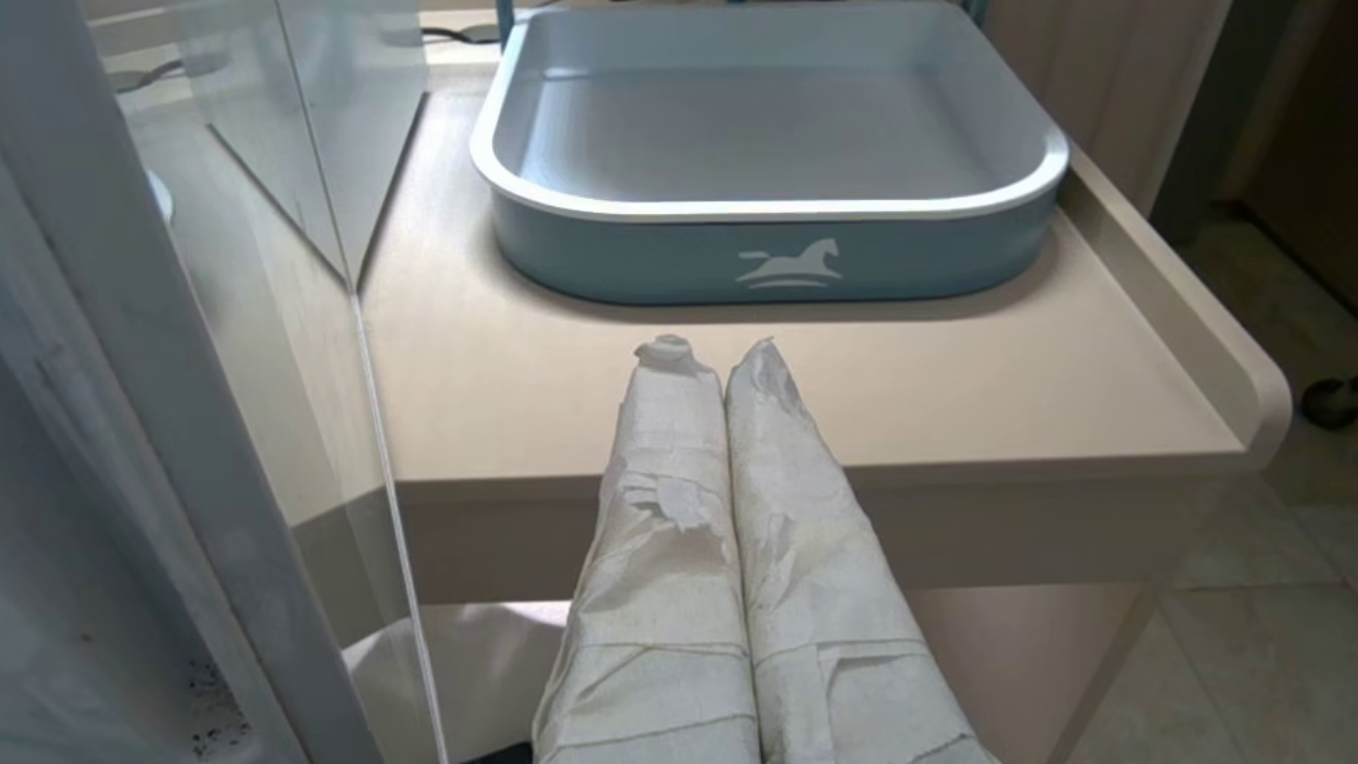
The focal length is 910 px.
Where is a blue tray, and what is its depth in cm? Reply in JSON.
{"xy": [771, 157], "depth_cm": 63.8}
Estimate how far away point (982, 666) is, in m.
0.729
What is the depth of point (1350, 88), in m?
1.942
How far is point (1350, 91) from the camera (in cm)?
194.2
